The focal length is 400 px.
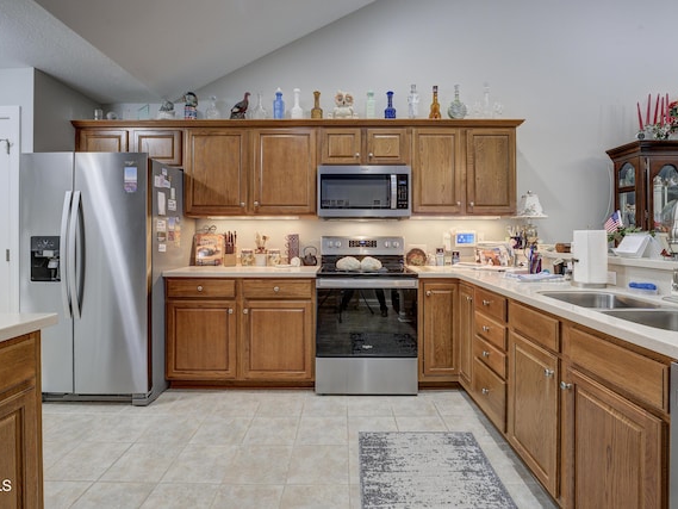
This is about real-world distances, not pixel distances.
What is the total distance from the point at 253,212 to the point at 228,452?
187 centimetres

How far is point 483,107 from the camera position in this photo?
3.60 m

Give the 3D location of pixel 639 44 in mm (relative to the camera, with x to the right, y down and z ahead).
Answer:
(2738, -1916, 3720)

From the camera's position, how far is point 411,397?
297 cm

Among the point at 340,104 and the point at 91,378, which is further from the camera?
the point at 340,104

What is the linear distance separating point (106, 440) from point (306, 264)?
76.5 inches

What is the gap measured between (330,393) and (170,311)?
1.36m

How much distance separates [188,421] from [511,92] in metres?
3.77

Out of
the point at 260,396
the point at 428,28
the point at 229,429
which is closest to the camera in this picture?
the point at 229,429

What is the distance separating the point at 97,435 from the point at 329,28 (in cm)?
367

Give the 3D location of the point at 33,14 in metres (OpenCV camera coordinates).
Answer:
(-1.74, -1.37, 2.25)

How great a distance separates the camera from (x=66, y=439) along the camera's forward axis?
90.0 inches

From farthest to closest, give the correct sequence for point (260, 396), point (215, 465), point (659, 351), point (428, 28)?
point (428, 28), point (260, 396), point (215, 465), point (659, 351)

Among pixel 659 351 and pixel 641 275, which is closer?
pixel 659 351

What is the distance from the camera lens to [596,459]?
1350 mm

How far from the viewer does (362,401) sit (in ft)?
9.47

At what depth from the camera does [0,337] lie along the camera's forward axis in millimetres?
1035

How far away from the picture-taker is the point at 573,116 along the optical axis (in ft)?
12.1

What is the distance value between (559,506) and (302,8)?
3.61 metres

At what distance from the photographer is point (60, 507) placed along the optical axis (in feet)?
5.55

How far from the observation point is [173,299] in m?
3.02

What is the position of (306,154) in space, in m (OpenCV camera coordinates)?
(-0.27, -0.84, 3.33)

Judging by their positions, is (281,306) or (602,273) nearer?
(602,273)
